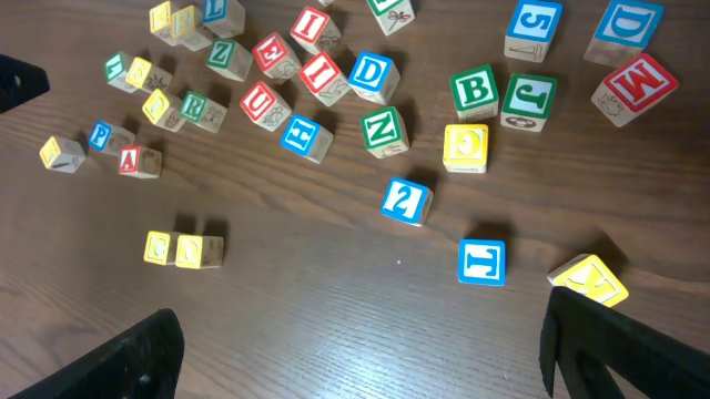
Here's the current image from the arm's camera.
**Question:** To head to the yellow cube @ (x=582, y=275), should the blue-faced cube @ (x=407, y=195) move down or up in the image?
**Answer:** Down

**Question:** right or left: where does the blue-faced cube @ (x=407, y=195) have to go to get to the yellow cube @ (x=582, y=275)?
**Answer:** Right

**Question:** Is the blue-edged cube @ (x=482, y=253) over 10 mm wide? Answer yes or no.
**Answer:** Yes

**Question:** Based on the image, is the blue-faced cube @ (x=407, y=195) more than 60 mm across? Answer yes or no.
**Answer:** No

